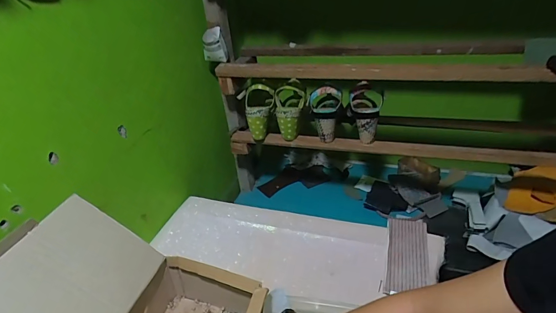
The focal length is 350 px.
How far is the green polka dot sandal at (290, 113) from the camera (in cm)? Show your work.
Edges: (296, 87), (283, 139)
Physical size: about 13.9 cm
Size in pixels = sqrt((296 - 283)^2 + (139 - 87)^2) = 54 px
Distance from the camera = focal length * physical size / size in pixels = 350 * 13.9 / 54 = 90.1 cm
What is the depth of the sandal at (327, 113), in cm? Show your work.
Edges: (332, 86), (320, 140)
Physical size: about 14.1 cm
Size in pixels = sqrt((332 - 320)^2 + (140 - 86)^2) = 55 px
Distance from the camera = focal length * physical size / size in pixels = 350 * 14.1 / 55 = 89.7 cm
